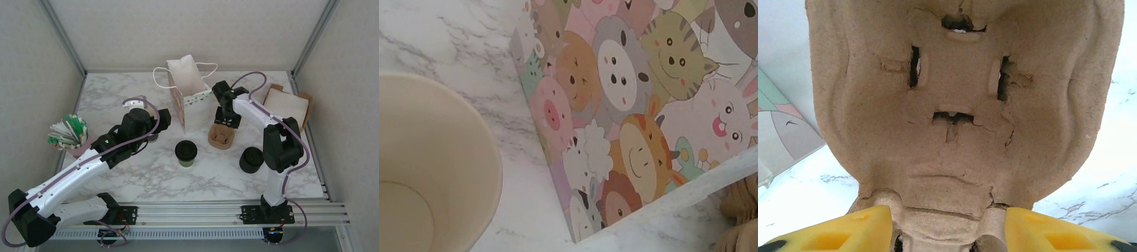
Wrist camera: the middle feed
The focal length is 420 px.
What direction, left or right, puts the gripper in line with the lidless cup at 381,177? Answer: Left.
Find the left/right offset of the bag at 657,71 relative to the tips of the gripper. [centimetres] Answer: Right: 4.7 cm.
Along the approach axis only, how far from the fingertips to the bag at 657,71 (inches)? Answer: 6.1 in.
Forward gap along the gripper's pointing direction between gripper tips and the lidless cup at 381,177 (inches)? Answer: 4.9 in.
